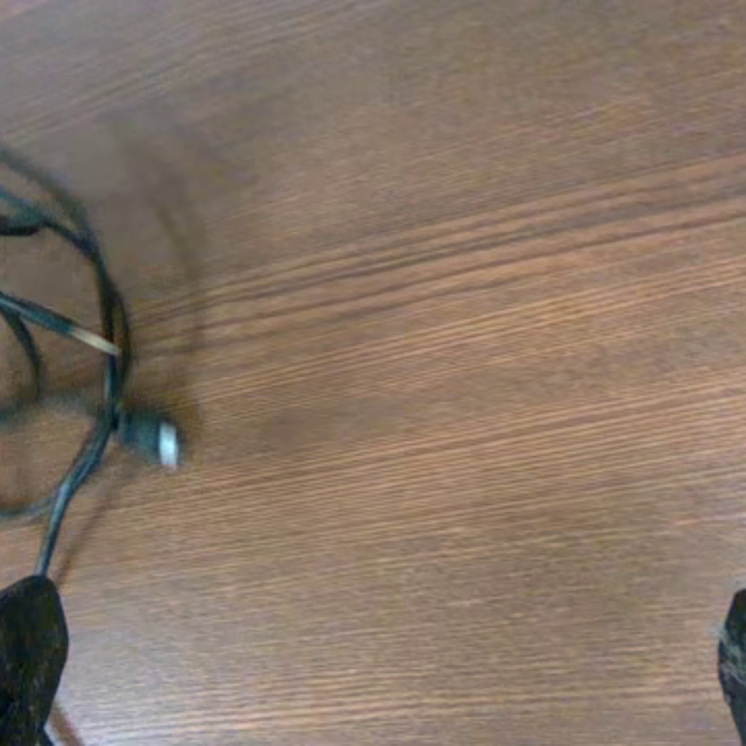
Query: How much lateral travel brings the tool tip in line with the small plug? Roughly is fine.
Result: I'd say 13 cm to the left.
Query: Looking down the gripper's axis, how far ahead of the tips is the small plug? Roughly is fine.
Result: Approximately 22 cm.
